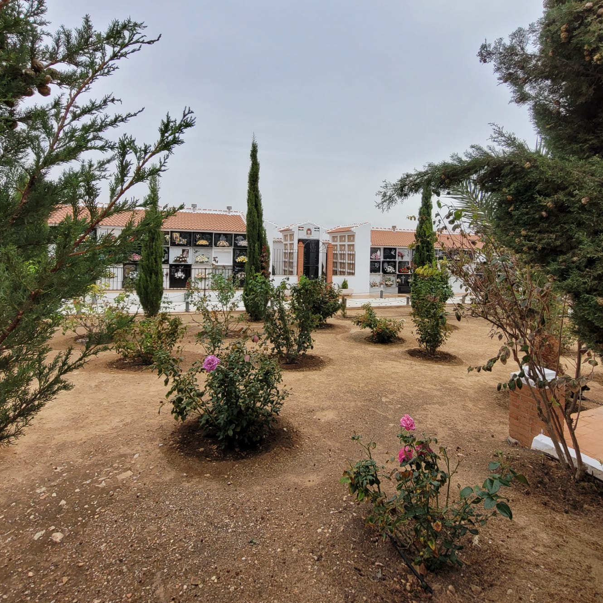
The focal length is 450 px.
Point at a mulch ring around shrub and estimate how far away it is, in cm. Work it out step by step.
Pixel: (213, 450)
Edges: (166, 444), (297, 440)
Apparent size = √((297 - 166)² + (444 - 440)²) = 131 px
Actual size ≈ 94.6 cm
Distance = focal length × actual size / apparent size = 450 × 94.6 / 131 = 325.0 cm
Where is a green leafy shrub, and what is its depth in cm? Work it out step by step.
Pixel: (425, 498)
Edges: (345, 469), (510, 518)
Apparent size = √((510 - 345)² + (518 - 469)²) = 172 px
Actual size ≈ 82.7 cm
Distance = focal length × actual size / apparent size = 450 × 82.7 / 172 = 216.4 cm
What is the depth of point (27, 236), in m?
1.629
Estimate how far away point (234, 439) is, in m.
3.167
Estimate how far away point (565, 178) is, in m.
2.013
